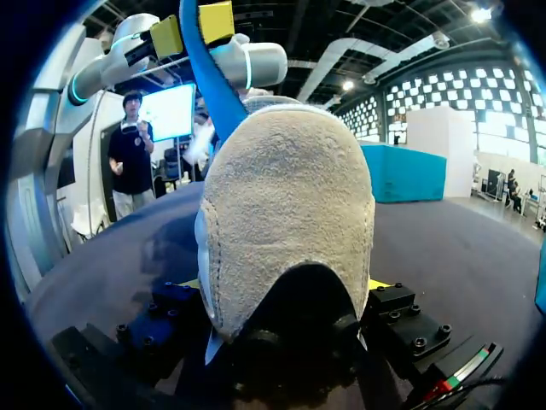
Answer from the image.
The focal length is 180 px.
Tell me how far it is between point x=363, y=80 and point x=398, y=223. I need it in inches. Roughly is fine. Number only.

275

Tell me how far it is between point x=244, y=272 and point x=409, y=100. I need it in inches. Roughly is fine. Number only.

263

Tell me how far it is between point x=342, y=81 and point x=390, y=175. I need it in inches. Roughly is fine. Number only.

277

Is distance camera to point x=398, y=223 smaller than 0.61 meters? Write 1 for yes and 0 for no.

1

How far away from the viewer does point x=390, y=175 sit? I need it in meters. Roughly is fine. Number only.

0.37

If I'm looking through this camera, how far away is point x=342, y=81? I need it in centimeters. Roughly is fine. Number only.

522

